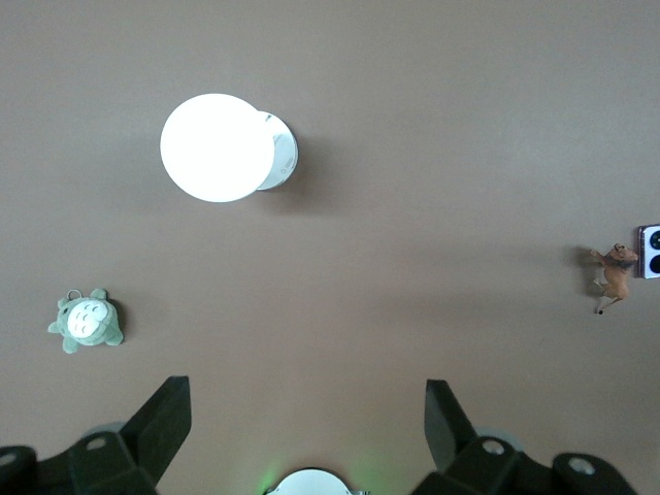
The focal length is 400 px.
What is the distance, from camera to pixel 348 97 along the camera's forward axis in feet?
2.05

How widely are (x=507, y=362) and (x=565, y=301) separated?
14.2 centimetres

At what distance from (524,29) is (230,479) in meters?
0.91

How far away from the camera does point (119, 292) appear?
678mm

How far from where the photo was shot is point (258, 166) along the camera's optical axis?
428 mm

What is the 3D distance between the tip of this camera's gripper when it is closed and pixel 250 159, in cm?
31.5

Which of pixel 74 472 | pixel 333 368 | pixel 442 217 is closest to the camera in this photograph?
pixel 74 472

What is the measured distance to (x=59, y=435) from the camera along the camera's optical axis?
723 millimetres

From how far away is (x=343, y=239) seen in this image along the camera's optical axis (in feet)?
2.17

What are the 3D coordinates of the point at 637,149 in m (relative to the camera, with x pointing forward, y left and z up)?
(0.632, -0.486, 0.164)

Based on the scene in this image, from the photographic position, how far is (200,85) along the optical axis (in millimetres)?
622

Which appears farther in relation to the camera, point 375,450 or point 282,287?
point 375,450

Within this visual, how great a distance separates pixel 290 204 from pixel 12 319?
0.52m

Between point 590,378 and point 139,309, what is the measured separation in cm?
79.4

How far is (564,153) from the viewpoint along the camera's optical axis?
63.4 cm

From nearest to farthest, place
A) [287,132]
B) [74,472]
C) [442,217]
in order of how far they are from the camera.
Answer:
[74,472] < [287,132] < [442,217]

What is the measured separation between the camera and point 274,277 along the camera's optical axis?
0.67 m

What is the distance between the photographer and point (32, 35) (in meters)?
0.61

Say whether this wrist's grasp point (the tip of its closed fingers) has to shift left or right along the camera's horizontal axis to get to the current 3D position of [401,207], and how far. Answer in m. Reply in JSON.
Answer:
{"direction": "right", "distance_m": 0.121}

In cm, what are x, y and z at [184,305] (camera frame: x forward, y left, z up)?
(68.1, 25.5, -9.2)

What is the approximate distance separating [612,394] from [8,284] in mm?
1066

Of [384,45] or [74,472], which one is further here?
[384,45]

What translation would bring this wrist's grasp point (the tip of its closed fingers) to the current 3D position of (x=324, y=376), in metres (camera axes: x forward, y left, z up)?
(0.534, 0.005, -0.156)

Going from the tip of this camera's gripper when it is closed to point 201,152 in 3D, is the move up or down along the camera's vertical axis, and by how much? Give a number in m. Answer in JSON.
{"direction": "up", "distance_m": 0.165}

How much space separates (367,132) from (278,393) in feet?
1.54

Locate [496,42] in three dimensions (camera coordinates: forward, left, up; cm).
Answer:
(60.9, -25.1, 32.1)

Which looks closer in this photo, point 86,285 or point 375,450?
point 86,285
